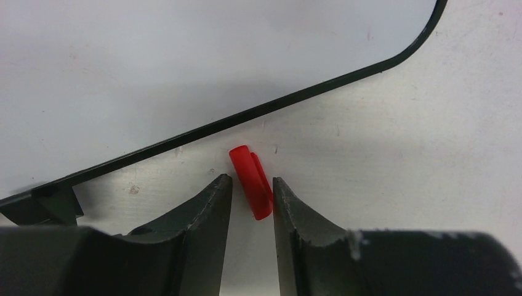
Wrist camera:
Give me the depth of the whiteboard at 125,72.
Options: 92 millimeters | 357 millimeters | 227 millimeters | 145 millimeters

92 millimeters

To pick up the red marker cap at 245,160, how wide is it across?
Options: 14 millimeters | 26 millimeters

14 millimeters

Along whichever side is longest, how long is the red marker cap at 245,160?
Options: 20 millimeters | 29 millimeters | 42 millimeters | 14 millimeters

42 millimeters

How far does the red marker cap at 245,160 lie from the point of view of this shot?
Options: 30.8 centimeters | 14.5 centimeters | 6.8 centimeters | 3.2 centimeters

14.5 centimeters

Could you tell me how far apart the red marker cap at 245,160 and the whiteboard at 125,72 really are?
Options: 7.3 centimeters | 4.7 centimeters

7.3 centimeters

